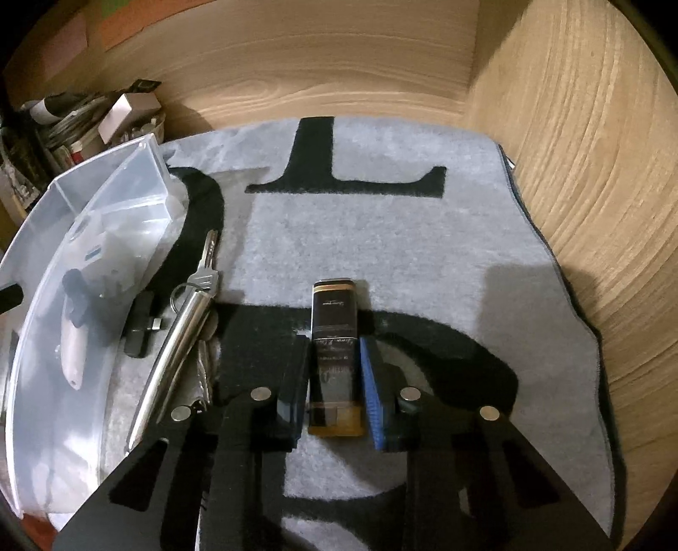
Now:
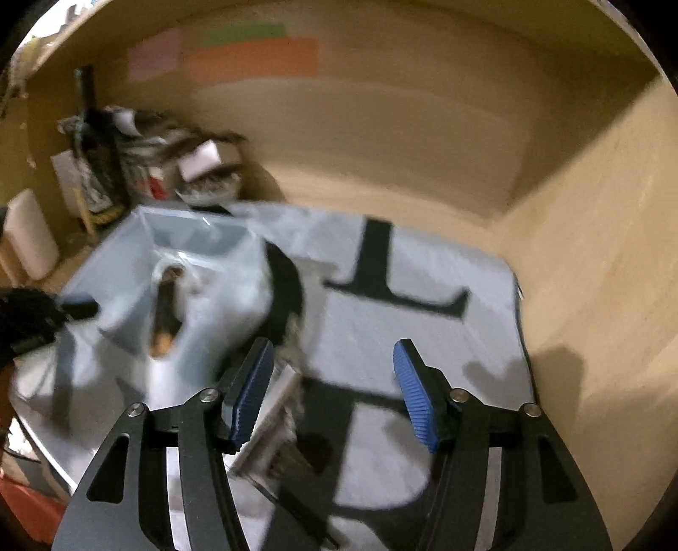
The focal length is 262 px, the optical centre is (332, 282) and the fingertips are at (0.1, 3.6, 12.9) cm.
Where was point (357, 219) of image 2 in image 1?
[291, 121]
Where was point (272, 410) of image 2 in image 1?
[172, 357]
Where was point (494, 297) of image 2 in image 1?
[478, 170]
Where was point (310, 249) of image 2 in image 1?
[234, 161]
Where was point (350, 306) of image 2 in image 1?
[283, 206]
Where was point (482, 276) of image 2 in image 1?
[458, 150]
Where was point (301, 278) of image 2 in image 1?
[223, 192]
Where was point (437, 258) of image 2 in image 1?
[396, 140]
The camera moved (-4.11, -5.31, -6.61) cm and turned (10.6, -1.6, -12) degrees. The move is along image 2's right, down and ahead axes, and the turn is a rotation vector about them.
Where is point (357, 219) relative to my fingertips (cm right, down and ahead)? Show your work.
In image 1: (291, 121)
Lens distortion: too large to triangulate
Estimated depth ≈ 36.4 cm
Right of the camera = (x - centre x) * depth / focal length = (357 - 332) * 36.4 / 262 = 3.5 cm
Down from the camera = (y - centre y) * depth / focal length = (219 - 282) * 36.4 / 262 = -8.8 cm
Offset = (right, down, depth) - fingertips = (3.5, -8.8, 36.4) - (0.1, 3.6, 12.9) = (3.4, -12.4, 23.5) cm
Between the fingers? no
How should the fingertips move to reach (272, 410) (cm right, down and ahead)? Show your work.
In image 1: (172, 357)
Lens distortion: too large to triangulate
Estimated depth ≈ 17.5 cm
Right of the camera ≈ -4.5 cm
Down from the camera ≈ 9.6 cm
Offset = (right, down, depth) - fingertips = (-4.5, 9.6, 17.5) - (0.1, 3.6, 12.9) = (-4.6, 6.0, 4.6) cm
Between the fingers? no
